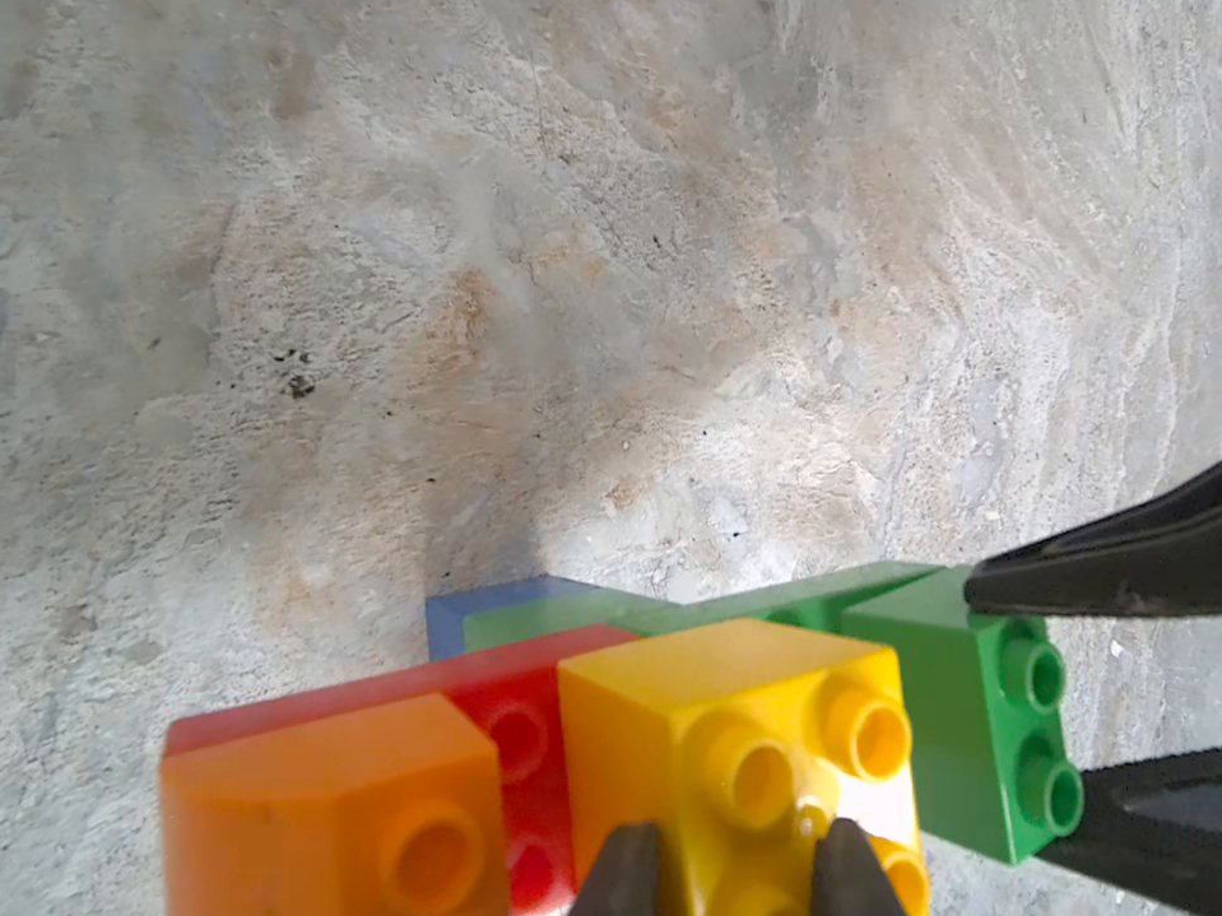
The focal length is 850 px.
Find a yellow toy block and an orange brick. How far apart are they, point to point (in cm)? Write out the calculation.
Yellow toy block: pixel (734, 733), depth ≈ 8.6 cm
Orange brick: pixel (334, 845), depth ≈ 7.4 cm
Offset in the image plane ≈ 3.5 cm
Depth offset = 8.6 − 7.4 = 1.2 cm
Distance = √(offset in the image plane² + depth offset²) = √(3.5² + 1.2²) = 3.7 cm
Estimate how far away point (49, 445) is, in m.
0.17
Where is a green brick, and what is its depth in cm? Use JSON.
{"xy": [980, 664], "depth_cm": 12.2}
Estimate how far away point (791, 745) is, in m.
0.09
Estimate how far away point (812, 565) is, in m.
0.26
